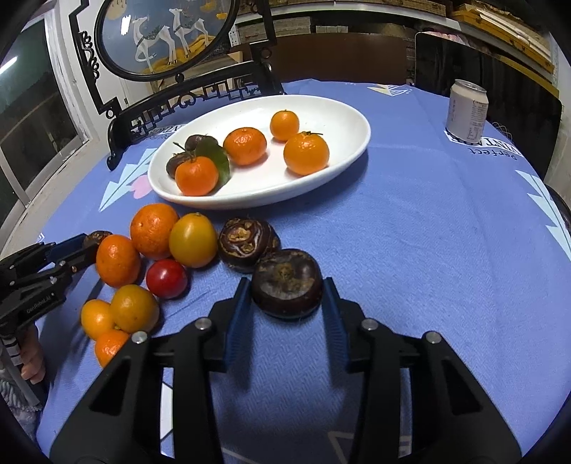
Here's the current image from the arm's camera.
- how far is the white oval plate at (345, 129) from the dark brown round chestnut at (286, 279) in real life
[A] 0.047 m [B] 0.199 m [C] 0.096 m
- B
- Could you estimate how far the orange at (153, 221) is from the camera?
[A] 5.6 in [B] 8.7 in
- A
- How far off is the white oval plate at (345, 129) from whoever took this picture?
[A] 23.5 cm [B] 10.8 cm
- A
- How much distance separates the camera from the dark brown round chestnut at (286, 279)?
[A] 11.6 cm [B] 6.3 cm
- A
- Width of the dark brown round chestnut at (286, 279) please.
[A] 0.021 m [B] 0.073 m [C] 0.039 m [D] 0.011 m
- C
